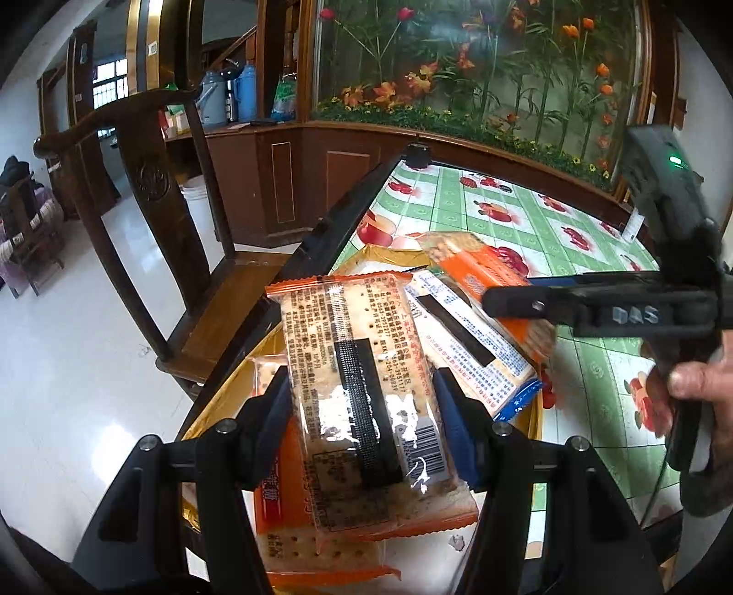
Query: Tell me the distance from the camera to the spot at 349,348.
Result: ~10.8 centimeters.
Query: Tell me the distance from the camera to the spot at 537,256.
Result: ~38.0 centimeters.
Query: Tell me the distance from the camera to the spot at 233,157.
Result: ~120.9 centimeters.
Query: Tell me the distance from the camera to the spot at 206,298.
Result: ~60.7 centimeters.
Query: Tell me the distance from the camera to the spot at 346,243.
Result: ~32.5 centimeters.
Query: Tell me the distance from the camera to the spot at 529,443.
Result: ~6.4 centimeters.
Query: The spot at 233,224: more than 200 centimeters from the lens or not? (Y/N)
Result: N.
